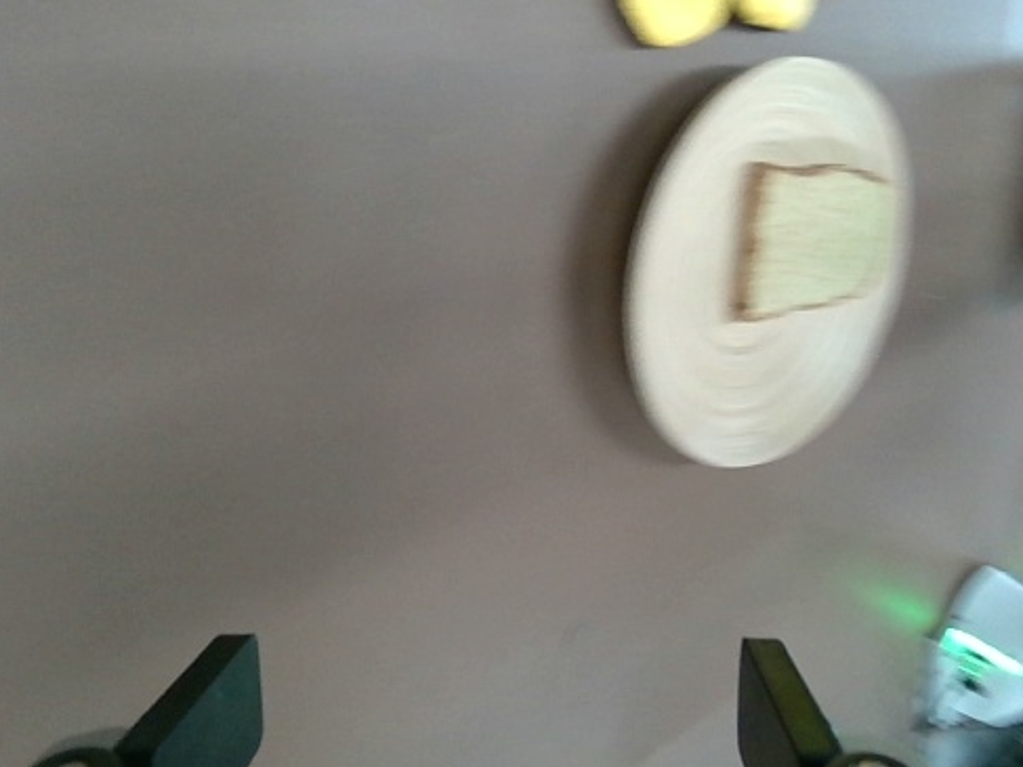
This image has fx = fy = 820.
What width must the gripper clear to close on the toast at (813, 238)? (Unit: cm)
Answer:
10.8 cm.
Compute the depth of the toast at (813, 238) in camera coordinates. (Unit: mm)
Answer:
619 mm.
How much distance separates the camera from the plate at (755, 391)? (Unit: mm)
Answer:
647 mm.
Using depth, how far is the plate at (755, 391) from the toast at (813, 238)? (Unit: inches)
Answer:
5.0 in.
